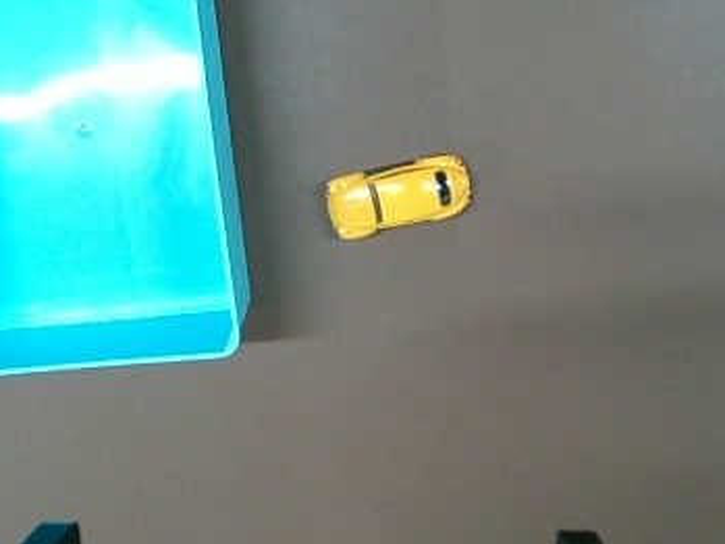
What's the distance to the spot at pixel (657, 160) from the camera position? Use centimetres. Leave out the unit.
60.2
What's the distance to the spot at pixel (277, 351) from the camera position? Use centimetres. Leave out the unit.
64.0
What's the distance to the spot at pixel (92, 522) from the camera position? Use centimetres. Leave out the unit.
67.2
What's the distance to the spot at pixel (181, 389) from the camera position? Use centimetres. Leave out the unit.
64.8
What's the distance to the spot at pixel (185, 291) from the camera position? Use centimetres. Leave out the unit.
63.5
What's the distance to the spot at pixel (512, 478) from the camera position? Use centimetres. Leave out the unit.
65.2
